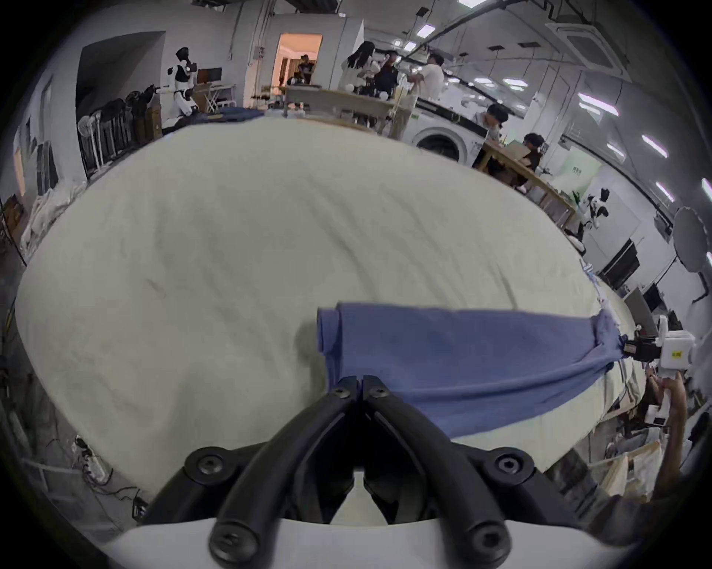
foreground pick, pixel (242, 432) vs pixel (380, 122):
pixel (242, 432)
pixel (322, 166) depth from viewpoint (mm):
369
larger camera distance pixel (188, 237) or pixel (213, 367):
pixel (188, 237)
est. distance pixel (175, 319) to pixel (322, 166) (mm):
363
